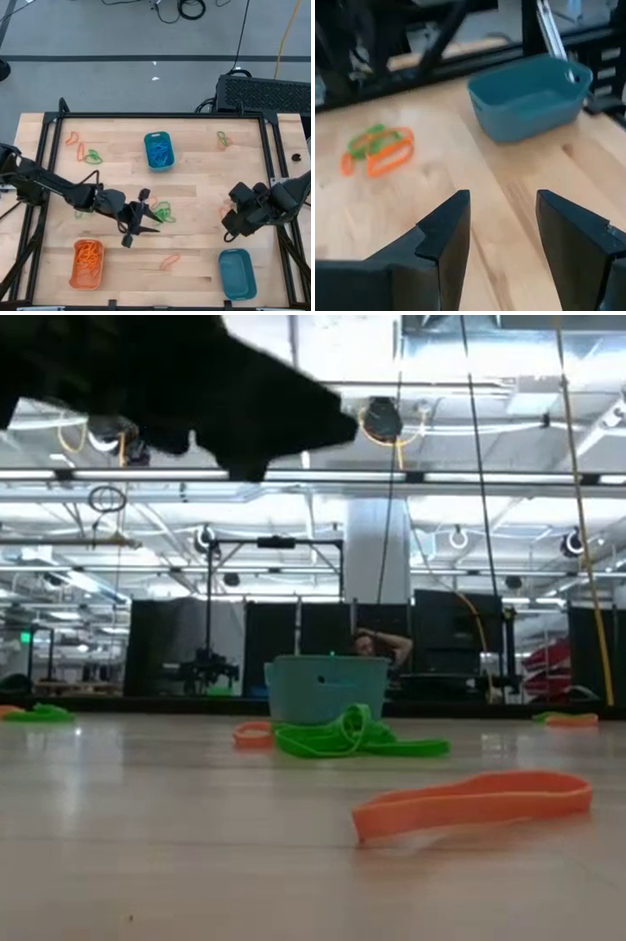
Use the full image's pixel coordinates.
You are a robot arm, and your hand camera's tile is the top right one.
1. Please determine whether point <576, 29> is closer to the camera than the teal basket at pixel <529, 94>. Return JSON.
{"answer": false}
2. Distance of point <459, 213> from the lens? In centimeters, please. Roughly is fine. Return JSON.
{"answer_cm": 8}
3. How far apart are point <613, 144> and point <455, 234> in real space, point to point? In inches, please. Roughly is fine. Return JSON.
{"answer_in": 13}
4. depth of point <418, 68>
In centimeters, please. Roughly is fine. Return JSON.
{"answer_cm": 50}
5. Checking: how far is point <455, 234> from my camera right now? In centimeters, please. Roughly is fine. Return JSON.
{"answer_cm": 7}
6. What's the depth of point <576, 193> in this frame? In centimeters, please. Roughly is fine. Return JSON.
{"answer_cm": 29}
